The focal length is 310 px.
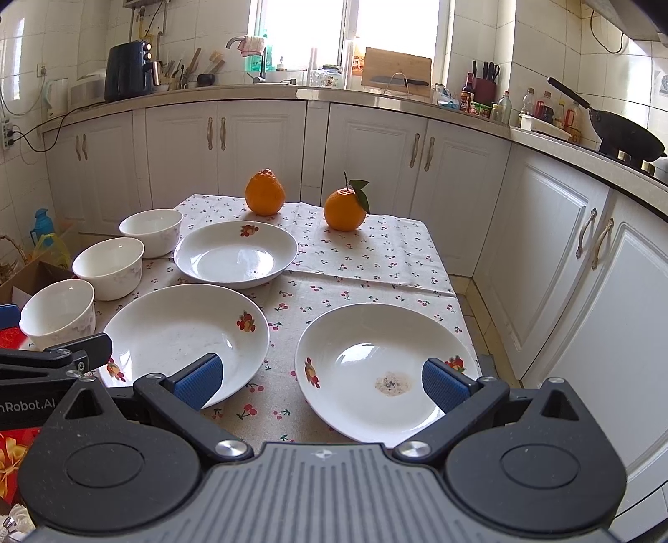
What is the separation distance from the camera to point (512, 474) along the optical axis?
0.138 ft

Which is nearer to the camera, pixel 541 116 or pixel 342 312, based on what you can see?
pixel 342 312

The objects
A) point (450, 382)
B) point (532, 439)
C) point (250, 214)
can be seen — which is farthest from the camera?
point (250, 214)

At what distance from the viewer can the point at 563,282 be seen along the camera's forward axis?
698 mm

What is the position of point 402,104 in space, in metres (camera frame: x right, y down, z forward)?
(0.295, -0.675, 0.988)

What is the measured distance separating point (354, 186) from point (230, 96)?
851 mm

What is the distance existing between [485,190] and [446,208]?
0.199 meters

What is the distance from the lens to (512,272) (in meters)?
1.022

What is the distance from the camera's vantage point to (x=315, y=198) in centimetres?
128.1

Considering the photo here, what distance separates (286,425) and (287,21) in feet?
6.342

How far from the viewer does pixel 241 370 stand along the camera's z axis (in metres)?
0.288

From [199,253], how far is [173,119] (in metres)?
1.048

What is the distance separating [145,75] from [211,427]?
166.9cm

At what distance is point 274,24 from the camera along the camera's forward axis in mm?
1296

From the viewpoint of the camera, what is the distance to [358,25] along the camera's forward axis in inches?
49.99

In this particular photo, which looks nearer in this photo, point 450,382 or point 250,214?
point 450,382

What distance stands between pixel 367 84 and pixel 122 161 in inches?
50.61

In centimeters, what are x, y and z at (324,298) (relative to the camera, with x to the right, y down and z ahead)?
(0.2, 1.6, 41.7)

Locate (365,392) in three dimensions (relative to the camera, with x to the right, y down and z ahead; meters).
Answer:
(0.041, 0.102, 0.285)

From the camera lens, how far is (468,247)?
132.0 cm

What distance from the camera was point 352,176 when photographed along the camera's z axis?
121.2cm

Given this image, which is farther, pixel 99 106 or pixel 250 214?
pixel 99 106

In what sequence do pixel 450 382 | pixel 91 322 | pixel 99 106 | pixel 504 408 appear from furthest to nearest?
pixel 99 106 → pixel 91 322 → pixel 450 382 → pixel 504 408
